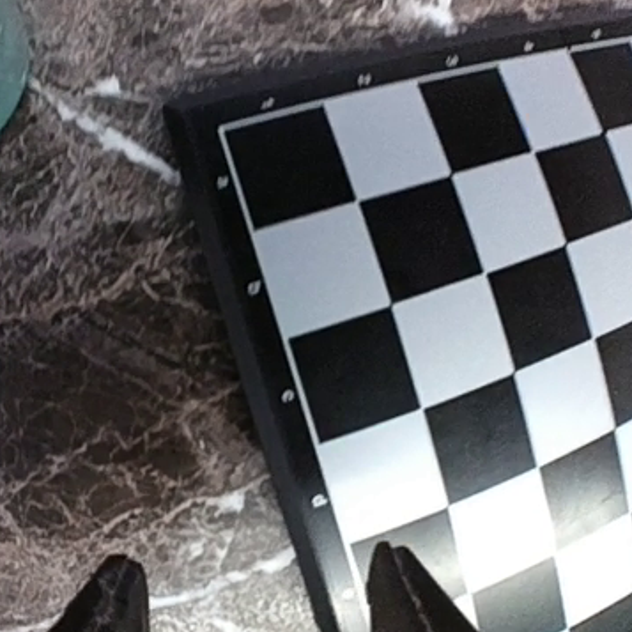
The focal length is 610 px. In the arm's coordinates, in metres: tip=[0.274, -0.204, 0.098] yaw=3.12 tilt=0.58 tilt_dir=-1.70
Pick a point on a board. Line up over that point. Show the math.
Board: at (498, 254)
Spot straight below the gripper: (238, 479)
Error right in the picture ≈ 0.080 m
Error up in the picture ≈ 0.066 m
Picture right, in the arm's axes = (cos(yaw), sin(yaw)) = (cos(3.12), sin(3.12)) = (-1.000, 0.022)
Picture up, in the arm's axes = (-sin(yaw), cos(yaw)) = (-0.022, -1.000)
Move = error right · picture right + error up · picture up = 0.080 · (-1.000, 0.022) + 0.066 · (-0.022, -1.000) = (-0.081, -0.064) m
New position = tip + move = (0.274, -0.204) + (-0.081, -0.064) = (0.193, -0.268) m
Distance to move = √((-0.081)² + (-0.064)²) = 0.103 m
Lined up before moving (within 0.02 m)? 0.103 ≥ 0.02, so no
